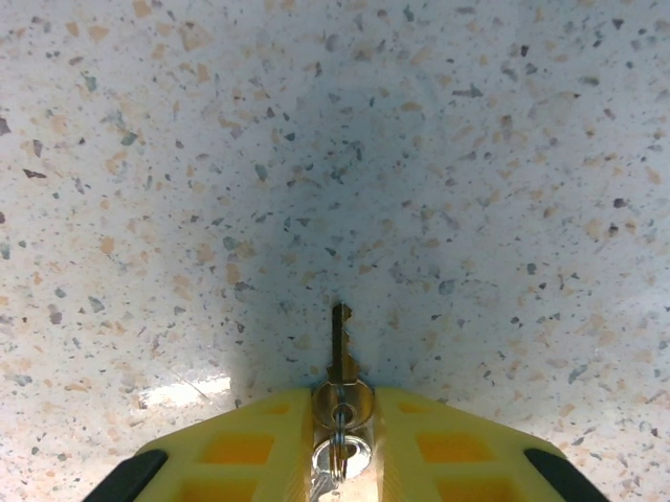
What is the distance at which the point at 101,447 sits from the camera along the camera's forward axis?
0.314ft

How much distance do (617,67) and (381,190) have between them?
0.159 ft

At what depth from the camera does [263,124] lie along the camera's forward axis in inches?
3.05

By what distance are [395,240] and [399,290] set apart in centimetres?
1.1

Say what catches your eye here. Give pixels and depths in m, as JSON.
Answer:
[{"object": "key", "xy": [340, 350], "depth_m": 0.088}, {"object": "table", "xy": [471, 157], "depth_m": 0.079}]

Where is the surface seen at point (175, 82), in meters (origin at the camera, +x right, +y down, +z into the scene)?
(-0.030, -0.032, 0.076)

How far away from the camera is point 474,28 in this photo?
73 millimetres

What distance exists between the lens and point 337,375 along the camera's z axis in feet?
0.29

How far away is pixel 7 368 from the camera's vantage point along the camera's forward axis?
0.09 meters

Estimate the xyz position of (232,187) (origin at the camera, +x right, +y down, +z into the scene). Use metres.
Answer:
(-0.020, -0.013, 0.081)

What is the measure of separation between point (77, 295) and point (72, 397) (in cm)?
2.5

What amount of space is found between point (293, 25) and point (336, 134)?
0.02 meters

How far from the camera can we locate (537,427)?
9.3 cm

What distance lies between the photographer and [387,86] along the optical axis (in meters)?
0.08

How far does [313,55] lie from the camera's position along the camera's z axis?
74 millimetres
